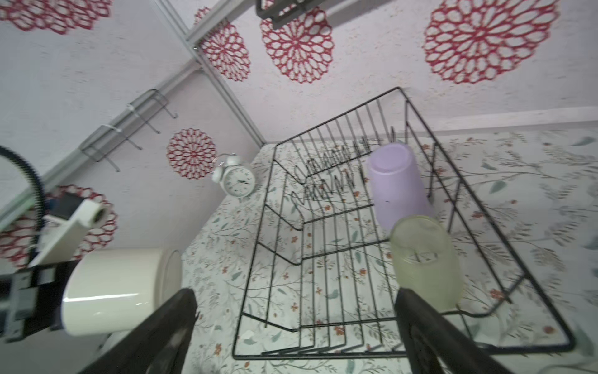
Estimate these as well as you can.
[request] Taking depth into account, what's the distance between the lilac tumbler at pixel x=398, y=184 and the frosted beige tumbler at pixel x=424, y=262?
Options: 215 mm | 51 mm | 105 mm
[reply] 105 mm
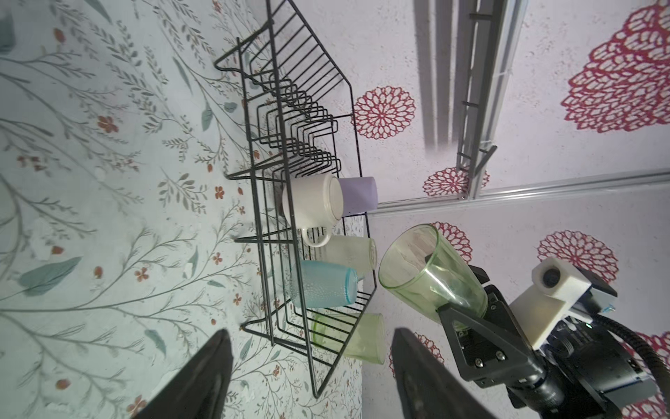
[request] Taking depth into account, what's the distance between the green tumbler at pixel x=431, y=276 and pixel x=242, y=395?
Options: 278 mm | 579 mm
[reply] 278 mm
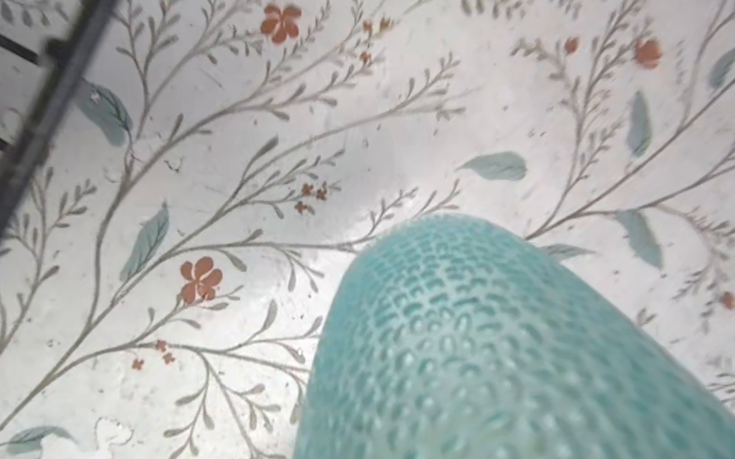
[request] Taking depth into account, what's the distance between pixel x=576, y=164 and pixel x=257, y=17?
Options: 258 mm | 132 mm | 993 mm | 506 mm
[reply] 132 mm
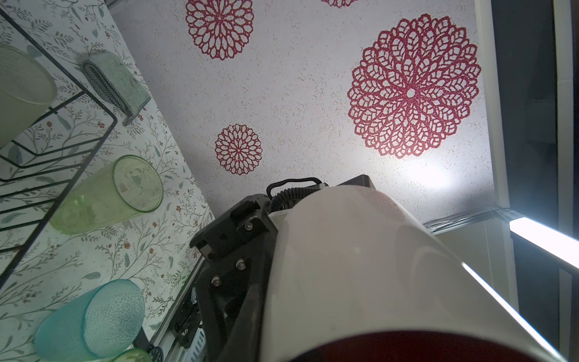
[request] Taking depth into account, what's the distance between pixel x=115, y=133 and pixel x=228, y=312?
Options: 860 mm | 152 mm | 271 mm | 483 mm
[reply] 483 mm
